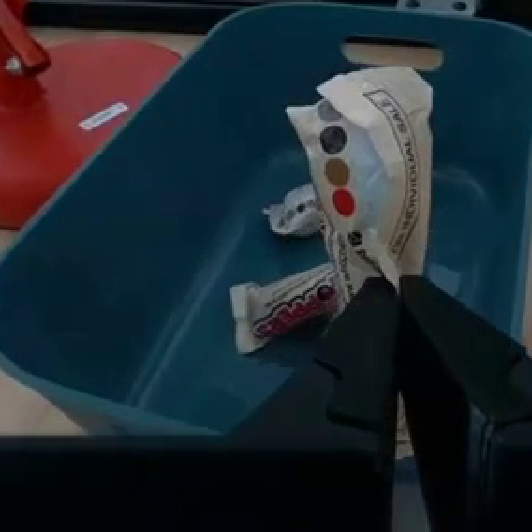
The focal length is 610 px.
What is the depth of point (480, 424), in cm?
6.1
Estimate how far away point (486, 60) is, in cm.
26.0
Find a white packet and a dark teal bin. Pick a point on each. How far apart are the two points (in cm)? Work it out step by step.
White packet: pixel (362, 130), depth ≈ 10.3 cm
Dark teal bin: pixel (100, 313), depth ≈ 20.1 cm
Difference in the image plane ≈ 9.6 cm
Depth difference = 20.1 - 10.3 = 9.8 cm
Straight-line distance = √(difference in the image plane² + depth difference²) = √(9.6² + 9.8²) = 13.7 cm
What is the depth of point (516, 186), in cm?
25.4
